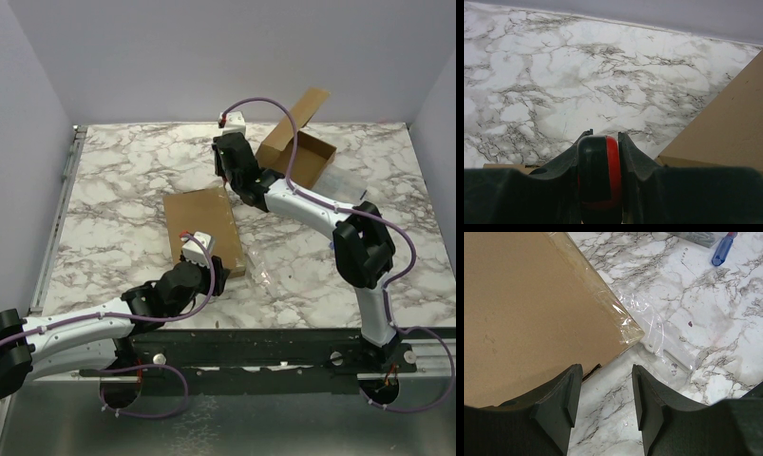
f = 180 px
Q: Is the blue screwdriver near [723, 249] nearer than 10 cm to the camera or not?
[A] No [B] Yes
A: [A] No
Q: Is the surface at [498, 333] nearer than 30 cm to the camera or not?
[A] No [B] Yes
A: [B] Yes
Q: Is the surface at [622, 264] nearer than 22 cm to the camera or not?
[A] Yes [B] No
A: [B] No
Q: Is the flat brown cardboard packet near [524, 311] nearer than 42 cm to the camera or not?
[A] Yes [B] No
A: [A] Yes
